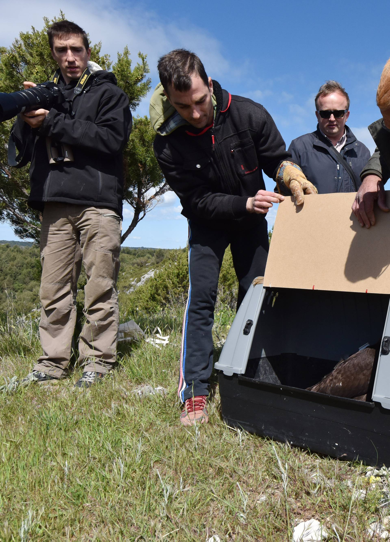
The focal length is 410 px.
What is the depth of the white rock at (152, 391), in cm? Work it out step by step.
Opposite edges: (134, 391), (165, 388)
True size ≈ 18.6 cm
Size in the image = √((165 - 134)² + (391 - 388)²) = 31 px
Distance = focal length · true size / size in the image = 410 · 18.6 / 31 = 246.0 cm
